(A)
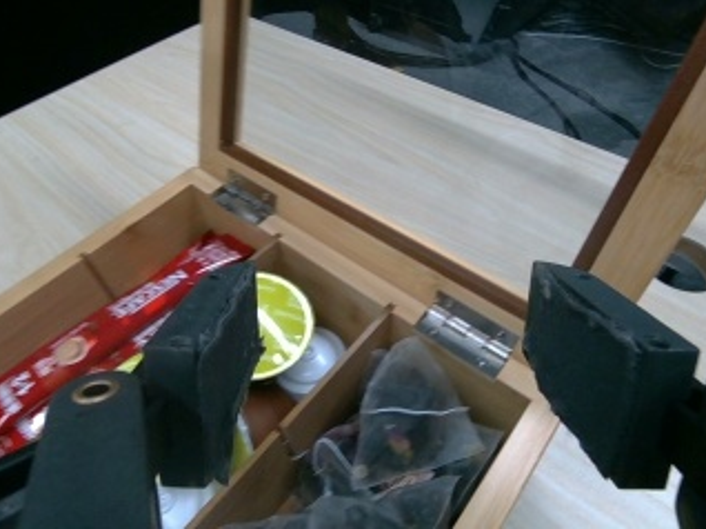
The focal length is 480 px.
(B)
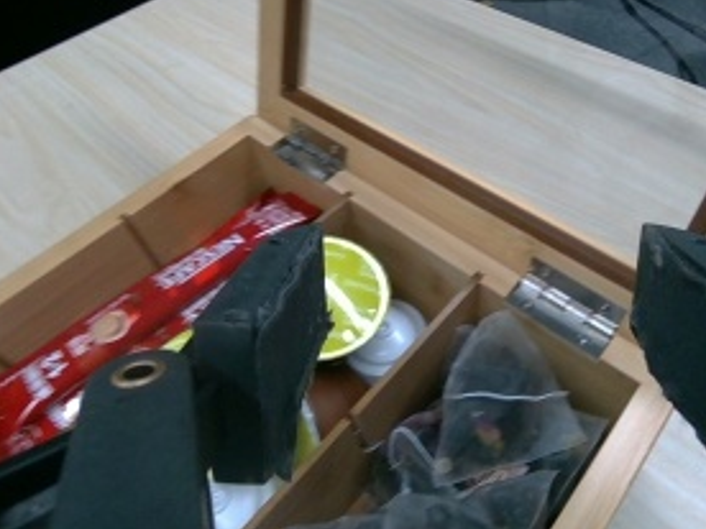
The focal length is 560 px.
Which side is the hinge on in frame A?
right
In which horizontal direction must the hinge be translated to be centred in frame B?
left
